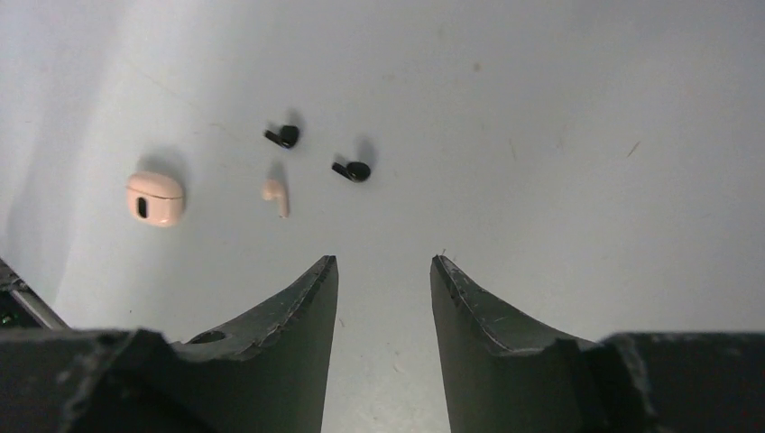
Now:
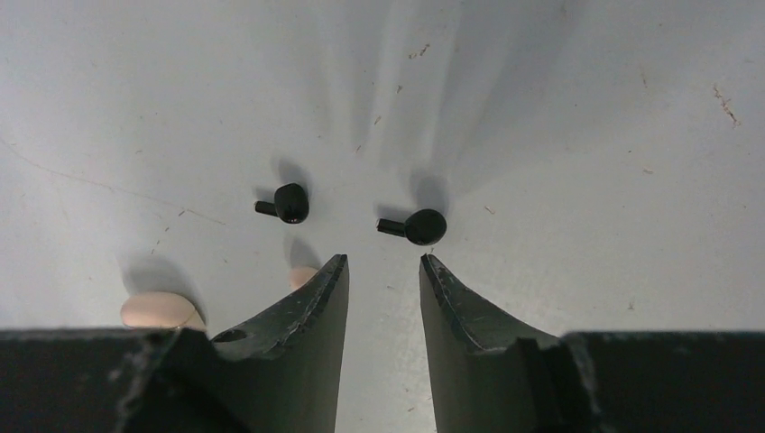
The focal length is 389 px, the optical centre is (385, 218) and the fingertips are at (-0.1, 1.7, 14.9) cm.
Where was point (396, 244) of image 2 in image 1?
[337, 181]
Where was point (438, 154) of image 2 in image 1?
[380, 129]
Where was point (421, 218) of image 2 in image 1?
[356, 167]
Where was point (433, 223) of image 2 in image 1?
[363, 172]
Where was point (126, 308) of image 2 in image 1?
[135, 176]
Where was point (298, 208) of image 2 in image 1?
[290, 141]
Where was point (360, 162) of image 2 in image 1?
[336, 123]
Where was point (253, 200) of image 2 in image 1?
[264, 129]
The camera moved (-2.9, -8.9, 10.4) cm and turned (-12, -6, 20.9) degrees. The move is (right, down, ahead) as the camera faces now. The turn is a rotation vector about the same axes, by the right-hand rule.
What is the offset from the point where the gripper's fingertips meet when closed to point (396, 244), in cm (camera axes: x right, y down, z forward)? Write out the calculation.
In image 1: (337, 181)
Lens distortion: small
Corrected for the turn = (337, 181) rotated by (12, 6, -20.9) degrees = (351, 111)
Parallax in y = 111 − 244 = -133 px
Pixels from centre = 111 − 218 = -107 px
Depth = (focal length × move down − pixels from centre × move ahead) / parallax = (389 × (-8.9) − (-107) × 10.4) / (-133) = (-3462.1 − (-1112.8)) / (-133) = -2349.3 / (-133) = 17.7 cm
Right of the camera = (x − centre x) × depth / focal length = (396 − 385) × 17.7 / 389 = 0.5 cm
Down from the camera = (y − centre y) × depth / focal length = (244 − 218) × 17.7 / 389 = 1.2 cm
Offset = (right, down, depth) − fingertips = (0.5, 1.2, 17.7) − (-0.1, 1.7, 14.9) = (0.6, -0.5, 2.8) cm
Between the fingers? no
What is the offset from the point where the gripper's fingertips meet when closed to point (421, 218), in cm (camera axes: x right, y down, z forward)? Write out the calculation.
In image 1: (356, 167)
Lens distortion: small
Corrected for the turn = (356, 167) rotated by (12, 6, -20.9) degrees = (363, 90)
Parallax in y = 90 − 218 = -128 px
Pixels from centre = 90 − 218 = -128 px
Depth = (focal length × move down − pixels from centre × move ahead) / parallax = (389 × (-8.9) − (-128) × 10.4) / (-128) = (-3462.1 − (-1331.2)) / (-128) = -2130.9 / (-128) = 16.6 cm
Right of the camera = (x − centre x) × depth / focal length = (421 − 385) × 16.6 / 389 = 1.5 cm
Down from the camera = (y − centre y) × depth / focal length = (218 − 218) × 16.6 / 389 = 0.0 cm
Offset = (right, down, depth) − fingertips = (1.5, 0.0, 16.6) − (-0.1, 1.7, 14.9) = (1.6, -1.7, 1.7) cm
Between the fingers? no
